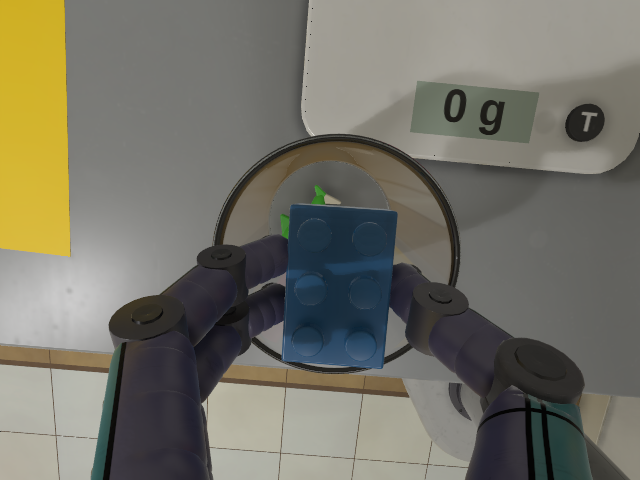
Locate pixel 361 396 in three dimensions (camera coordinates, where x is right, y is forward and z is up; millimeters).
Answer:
(128, 1084, -484)

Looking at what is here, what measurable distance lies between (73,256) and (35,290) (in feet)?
0.110

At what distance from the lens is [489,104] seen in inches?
6.75

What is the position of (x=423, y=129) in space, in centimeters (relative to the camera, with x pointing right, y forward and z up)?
(5.1, 17.4, 5.5)

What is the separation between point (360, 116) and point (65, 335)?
8.63 inches

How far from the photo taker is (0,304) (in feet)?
0.700

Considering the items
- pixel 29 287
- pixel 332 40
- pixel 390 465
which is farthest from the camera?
pixel 390 465

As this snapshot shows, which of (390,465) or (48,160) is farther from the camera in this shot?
(390,465)

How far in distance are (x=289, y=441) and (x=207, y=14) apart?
120.8 cm

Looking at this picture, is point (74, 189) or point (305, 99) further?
point (74, 189)

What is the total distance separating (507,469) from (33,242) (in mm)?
251

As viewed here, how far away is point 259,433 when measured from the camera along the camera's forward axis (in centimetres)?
111.3

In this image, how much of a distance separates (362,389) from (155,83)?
1068 millimetres

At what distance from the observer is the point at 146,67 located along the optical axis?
0.608 ft

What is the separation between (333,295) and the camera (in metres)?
0.086

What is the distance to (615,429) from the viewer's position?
37.98 inches

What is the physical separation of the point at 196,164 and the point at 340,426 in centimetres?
111.6

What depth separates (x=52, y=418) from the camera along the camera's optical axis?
1.102 meters

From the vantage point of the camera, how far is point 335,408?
3.587 feet

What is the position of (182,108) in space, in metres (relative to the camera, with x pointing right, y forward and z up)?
(-0.074, 0.189, 0.071)

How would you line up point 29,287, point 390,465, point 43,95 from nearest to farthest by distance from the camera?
point 43,95 < point 29,287 < point 390,465

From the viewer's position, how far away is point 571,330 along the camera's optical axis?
0.709 ft
